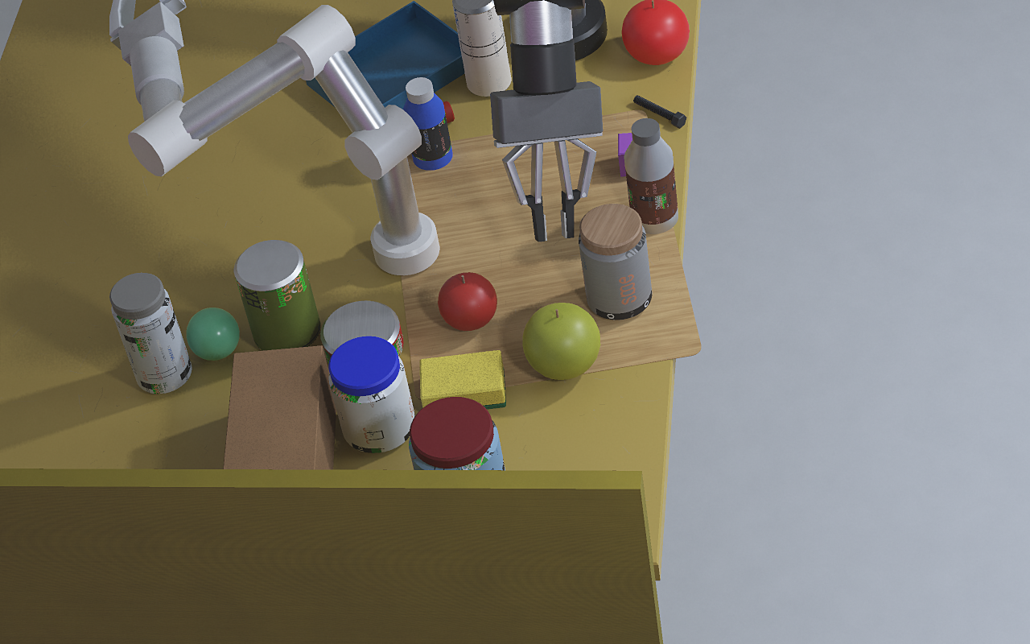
What distance is the ball seen at (212, 333) from the camera at? [cm] -> 247 centimeters
How far does the camera sit from the jar seen at (371, 394)? [cm] -> 233 centimeters
Find the distance between the bottle seen at (428, 125) and the camera. [cm] -> 262 centimeters
The bolt seen at (662, 112) further away than the spot at (403, 568)? -> yes
Guess how far the spot at (442, 46) is from the lens. [cm] -> 281 centimeters
